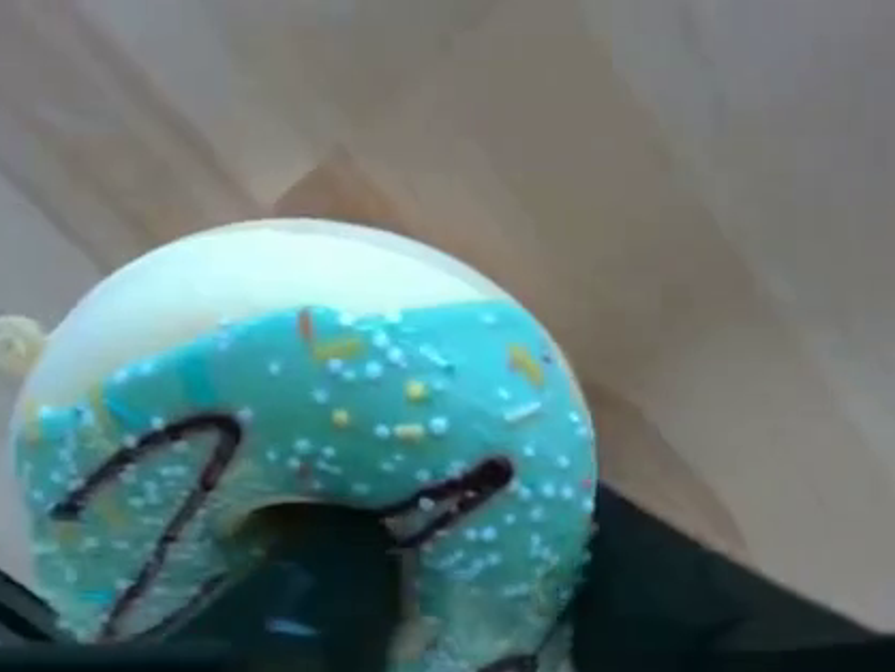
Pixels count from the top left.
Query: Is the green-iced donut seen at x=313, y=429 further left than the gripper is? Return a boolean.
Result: True
